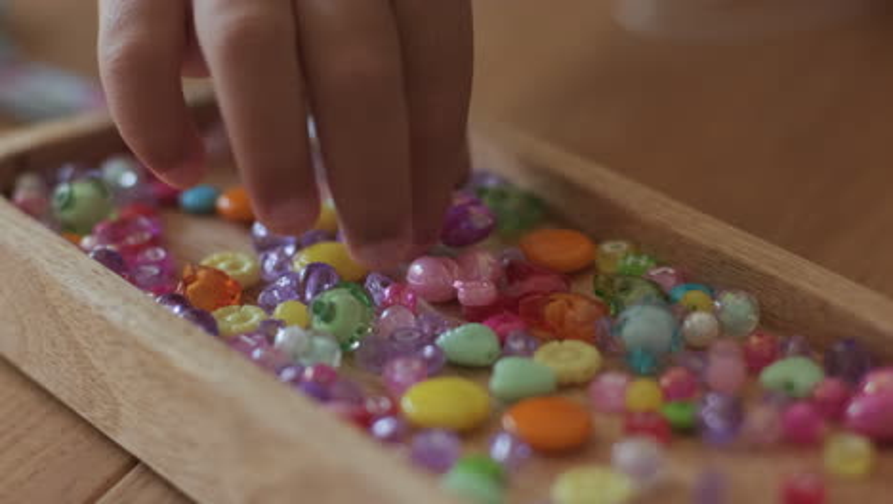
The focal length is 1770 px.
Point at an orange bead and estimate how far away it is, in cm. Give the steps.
Pixel: (550, 422)
Opposite edges: (502, 419), (590, 428)
Span in pixels = sqrt((590 - 502)^2 + (428 - 419)^2) = 88 px
Real span: about 1.2 cm
Depth = focal length * real span / span in pixels = 1770 * 1.2 / 88 = 24.1 cm
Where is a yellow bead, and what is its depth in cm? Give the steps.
Pixel: (447, 403)
Opposite edges: (401, 403), (489, 405)
Span in pixels = sqrt((489 - 401)^2 + (405 - 403)^2) = 88 px
Real span: about 1.2 cm
Depth = focal length * real span / span in pixels = 1770 * 1.2 / 88 = 24.1 cm
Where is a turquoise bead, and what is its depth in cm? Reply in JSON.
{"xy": [792, 377], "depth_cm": 24.0}
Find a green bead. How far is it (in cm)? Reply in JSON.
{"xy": [521, 378], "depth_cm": 24.1}
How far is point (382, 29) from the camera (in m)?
0.245
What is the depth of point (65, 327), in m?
0.253
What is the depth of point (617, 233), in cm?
28.1
